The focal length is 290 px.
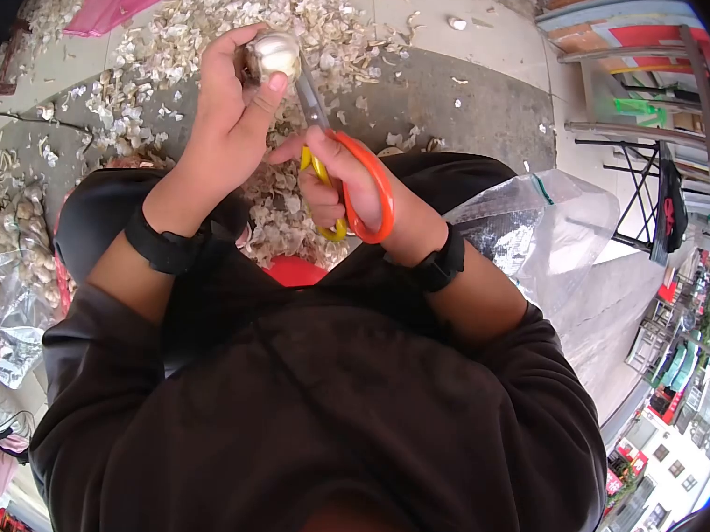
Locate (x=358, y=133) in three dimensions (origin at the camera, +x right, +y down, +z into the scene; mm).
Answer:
(13, -356, 715)

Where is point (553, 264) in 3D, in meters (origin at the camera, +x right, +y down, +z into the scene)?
(0.311, -0.002, 0.369)

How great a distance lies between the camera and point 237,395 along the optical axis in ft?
0.550

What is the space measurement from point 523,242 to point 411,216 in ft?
0.618

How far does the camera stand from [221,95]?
0.155 metres

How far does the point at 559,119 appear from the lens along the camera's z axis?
0.876 m

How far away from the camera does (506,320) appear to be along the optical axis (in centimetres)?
28.8

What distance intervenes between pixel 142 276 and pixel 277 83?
187mm

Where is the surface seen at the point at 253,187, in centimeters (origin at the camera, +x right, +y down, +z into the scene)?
(-25.4, -19.8, 67.1)

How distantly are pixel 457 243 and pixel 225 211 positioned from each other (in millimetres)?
454

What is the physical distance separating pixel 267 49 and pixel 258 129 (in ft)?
0.217

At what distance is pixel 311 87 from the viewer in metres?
0.208

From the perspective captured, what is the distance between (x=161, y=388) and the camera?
6.27 inches

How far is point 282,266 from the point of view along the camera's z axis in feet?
2.306

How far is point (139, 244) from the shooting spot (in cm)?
18.6

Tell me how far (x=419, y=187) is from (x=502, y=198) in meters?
0.113

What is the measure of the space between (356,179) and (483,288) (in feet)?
0.590

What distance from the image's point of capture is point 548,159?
36.02 inches
